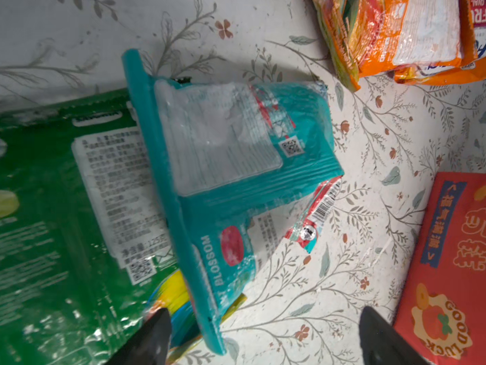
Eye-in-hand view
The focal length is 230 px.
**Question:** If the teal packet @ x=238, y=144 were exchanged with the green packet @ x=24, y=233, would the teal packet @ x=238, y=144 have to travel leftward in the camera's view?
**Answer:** yes

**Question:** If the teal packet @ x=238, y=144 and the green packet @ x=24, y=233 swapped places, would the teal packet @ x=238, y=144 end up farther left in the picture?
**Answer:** yes

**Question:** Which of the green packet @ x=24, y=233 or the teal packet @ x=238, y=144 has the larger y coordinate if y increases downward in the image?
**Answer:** the green packet

